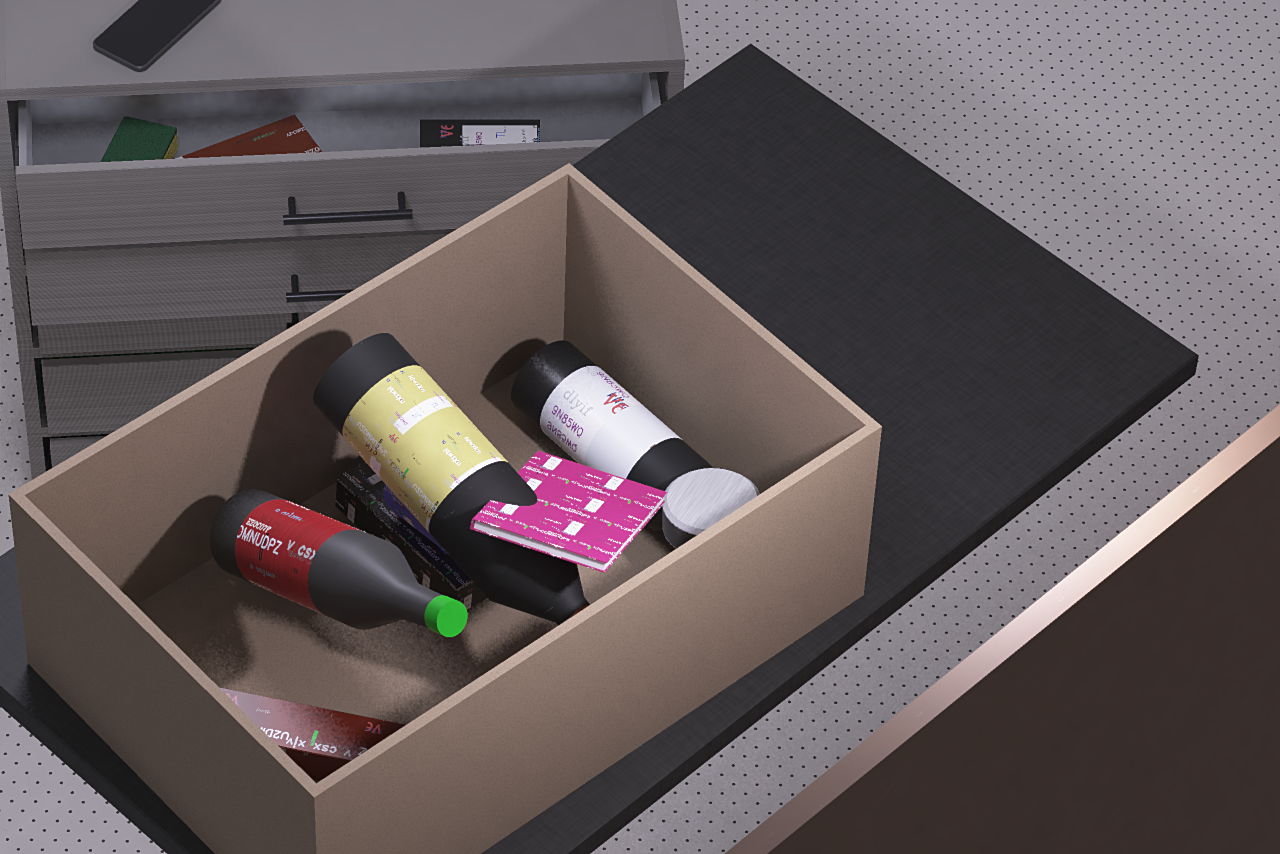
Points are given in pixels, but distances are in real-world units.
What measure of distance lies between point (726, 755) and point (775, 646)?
1133 millimetres

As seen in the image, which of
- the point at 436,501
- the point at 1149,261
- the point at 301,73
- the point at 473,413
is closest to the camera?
the point at 436,501

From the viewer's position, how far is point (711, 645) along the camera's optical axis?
371.0 cm

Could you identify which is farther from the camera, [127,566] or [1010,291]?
[1010,291]

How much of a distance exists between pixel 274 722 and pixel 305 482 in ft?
0.906

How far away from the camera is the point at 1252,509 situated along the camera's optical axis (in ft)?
10.791

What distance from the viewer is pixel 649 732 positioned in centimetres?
372.7

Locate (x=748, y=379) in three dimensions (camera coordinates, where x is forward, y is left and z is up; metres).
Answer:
(3.800, -0.093, 0.041)

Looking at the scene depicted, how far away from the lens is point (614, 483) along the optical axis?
3717 millimetres

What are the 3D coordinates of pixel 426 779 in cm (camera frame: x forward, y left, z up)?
(351.4, 16.9, -27.9)

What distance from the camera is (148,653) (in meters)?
3.535

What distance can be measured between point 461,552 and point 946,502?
504mm

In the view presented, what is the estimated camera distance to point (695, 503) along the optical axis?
3.772 m

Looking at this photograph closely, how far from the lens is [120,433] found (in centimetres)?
365.2

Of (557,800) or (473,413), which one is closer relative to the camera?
(557,800)

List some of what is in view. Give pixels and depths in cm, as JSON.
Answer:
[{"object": "bottle", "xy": [442, 473], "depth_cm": 364.6}]

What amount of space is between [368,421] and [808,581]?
40.1 centimetres

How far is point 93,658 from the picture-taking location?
3.639 meters
